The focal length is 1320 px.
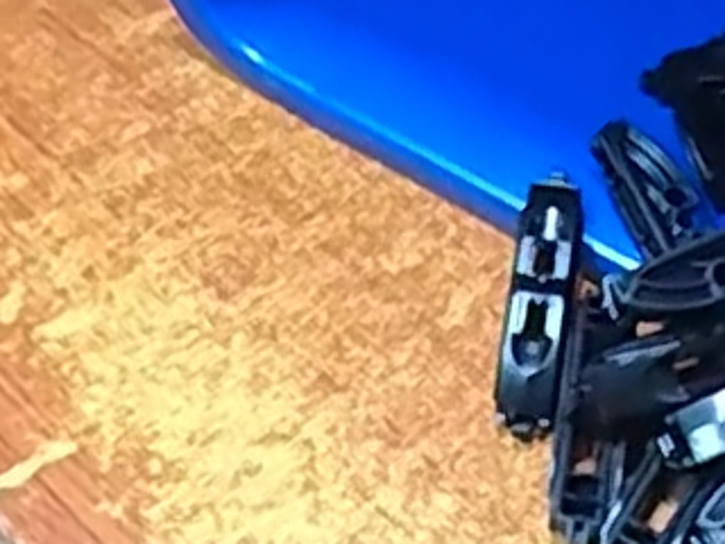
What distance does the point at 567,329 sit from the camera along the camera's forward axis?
37.1 cm

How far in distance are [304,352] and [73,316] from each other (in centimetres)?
6.9

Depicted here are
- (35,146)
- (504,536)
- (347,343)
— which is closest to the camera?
(504,536)

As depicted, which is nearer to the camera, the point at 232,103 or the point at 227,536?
the point at 227,536

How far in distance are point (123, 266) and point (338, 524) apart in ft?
0.355

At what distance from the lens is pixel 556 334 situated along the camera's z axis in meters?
0.370

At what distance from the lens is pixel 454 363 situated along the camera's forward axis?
0.390m

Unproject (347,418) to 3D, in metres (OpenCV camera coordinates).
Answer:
(-0.004, 0.042, 0.381)

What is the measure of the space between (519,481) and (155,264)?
13.0 centimetres

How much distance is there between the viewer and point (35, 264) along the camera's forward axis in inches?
16.26

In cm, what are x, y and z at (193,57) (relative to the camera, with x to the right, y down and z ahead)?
(-5.6, -7.2, 46.1)

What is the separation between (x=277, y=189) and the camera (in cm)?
43.0

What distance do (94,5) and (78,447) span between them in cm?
17.1

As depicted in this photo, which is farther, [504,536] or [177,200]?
[177,200]

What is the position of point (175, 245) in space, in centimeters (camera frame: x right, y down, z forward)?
(-5.7, -0.8, 41.6)

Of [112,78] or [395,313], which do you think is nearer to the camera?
[395,313]

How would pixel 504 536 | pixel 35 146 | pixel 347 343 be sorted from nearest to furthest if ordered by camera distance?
1. pixel 504 536
2. pixel 347 343
3. pixel 35 146

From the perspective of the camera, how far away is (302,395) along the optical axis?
38.6 centimetres

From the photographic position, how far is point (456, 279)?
408 millimetres

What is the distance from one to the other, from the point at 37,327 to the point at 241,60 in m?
0.105

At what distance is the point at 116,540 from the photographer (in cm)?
36.1

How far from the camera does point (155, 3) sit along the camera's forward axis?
47.7cm

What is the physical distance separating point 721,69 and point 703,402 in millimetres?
122
